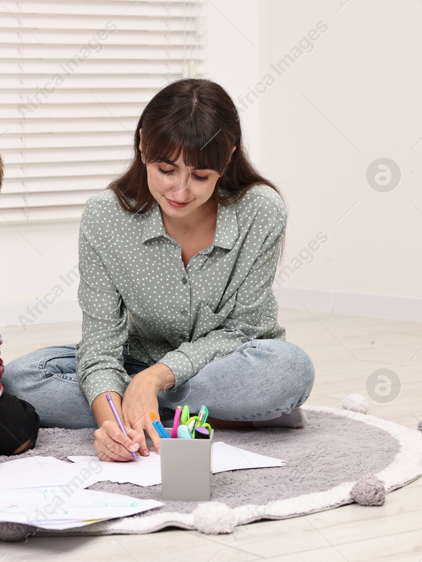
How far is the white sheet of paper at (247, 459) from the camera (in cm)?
370.5
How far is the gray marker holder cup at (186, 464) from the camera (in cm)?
351.9
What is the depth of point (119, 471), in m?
3.647
